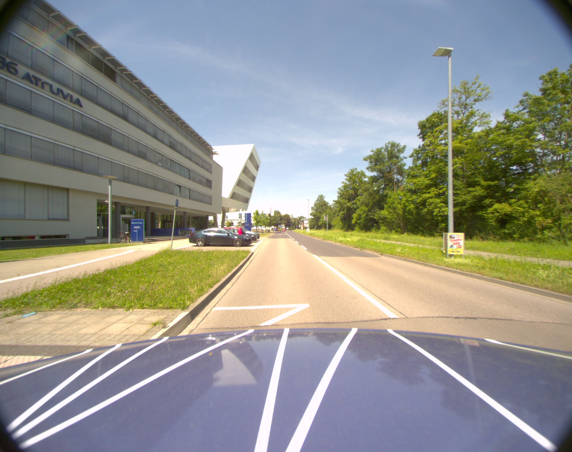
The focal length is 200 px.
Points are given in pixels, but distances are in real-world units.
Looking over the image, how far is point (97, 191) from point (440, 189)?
35.5 metres

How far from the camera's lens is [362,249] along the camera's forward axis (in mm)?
13489

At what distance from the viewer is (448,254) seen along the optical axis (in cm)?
807

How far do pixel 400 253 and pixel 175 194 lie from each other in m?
30.9

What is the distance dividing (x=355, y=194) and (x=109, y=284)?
2093 inches

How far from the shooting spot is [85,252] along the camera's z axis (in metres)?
11.5

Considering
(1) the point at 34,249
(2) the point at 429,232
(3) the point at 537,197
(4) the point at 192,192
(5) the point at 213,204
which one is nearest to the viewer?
(1) the point at 34,249

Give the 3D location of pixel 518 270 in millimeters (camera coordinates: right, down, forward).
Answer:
(7135, 1296, 6188)

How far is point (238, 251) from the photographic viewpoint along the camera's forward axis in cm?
1180

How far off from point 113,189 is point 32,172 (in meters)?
5.58

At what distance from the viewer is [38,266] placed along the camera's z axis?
309 inches

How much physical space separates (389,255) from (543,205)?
15362 mm

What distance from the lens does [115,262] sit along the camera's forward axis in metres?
8.87

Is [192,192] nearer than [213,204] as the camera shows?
Yes

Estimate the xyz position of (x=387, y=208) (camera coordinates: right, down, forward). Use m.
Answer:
(18.89, -3.77, 37.75)

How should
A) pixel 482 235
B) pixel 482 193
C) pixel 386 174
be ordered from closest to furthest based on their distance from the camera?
1. pixel 482 235
2. pixel 482 193
3. pixel 386 174

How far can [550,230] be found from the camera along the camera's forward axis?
15319 millimetres

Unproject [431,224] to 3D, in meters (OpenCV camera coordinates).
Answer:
(17.52, -0.50, 24.44)

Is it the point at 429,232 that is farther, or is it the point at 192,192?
the point at 192,192

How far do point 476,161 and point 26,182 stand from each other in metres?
36.1

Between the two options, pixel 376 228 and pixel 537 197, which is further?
pixel 376 228

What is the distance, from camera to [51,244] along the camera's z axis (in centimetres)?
1575

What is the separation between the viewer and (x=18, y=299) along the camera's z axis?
4241mm
